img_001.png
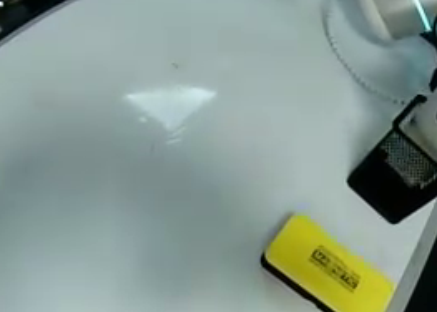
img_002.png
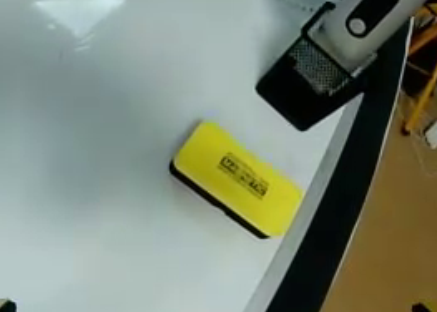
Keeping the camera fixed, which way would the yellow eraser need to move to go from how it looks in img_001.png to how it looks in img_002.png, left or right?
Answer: Left
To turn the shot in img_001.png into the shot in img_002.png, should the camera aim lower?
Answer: Yes
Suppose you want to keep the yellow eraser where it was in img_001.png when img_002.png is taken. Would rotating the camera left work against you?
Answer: No
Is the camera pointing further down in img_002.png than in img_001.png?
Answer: Yes
